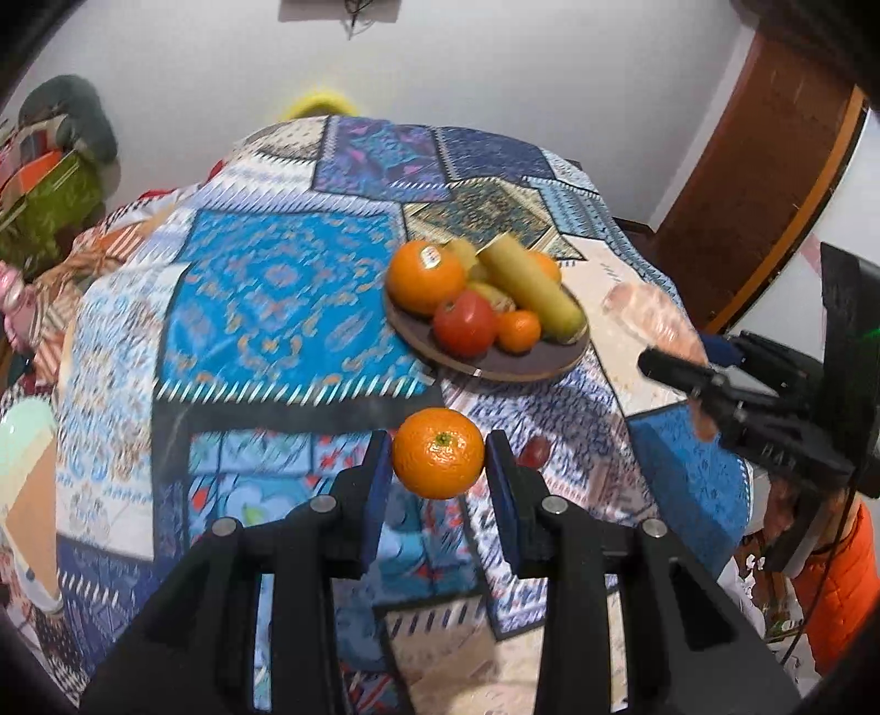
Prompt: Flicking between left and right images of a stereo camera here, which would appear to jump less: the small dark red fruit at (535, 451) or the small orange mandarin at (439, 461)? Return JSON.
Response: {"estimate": "the small dark red fruit"}

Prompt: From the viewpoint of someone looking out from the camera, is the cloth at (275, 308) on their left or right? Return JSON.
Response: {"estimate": "left"}

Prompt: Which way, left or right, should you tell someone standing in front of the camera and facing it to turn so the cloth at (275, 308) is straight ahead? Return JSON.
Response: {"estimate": "right"}

